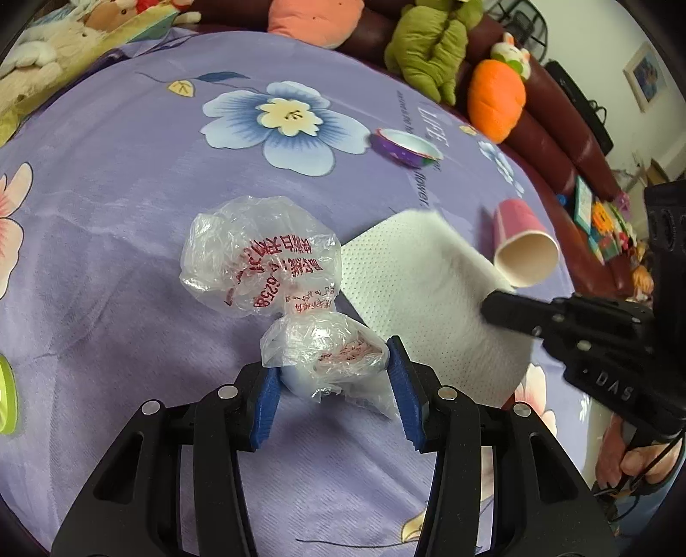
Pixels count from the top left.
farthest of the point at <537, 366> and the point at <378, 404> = point at <537, 366>
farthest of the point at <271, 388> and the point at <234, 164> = point at <234, 164>
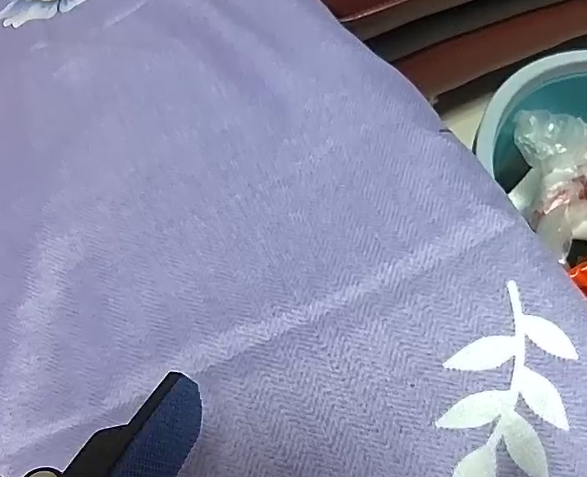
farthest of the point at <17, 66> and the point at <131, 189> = point at <17, 66>
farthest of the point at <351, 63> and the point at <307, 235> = point at <351, 63>
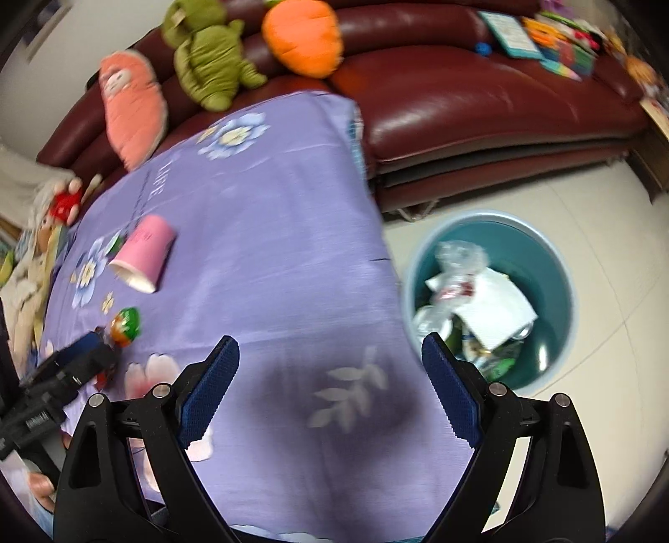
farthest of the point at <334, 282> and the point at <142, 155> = point at <142, 155>
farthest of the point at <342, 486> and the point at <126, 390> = point at <126, 390>
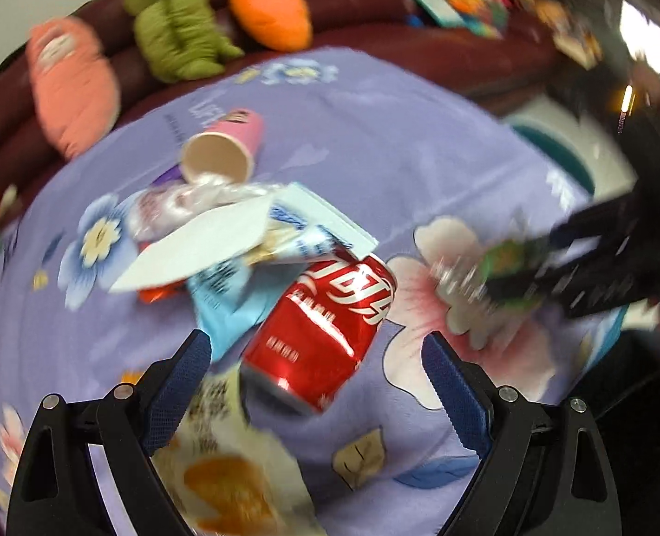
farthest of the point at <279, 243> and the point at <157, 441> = point at <279, 243>
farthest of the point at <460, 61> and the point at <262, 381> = point at <460, 61>
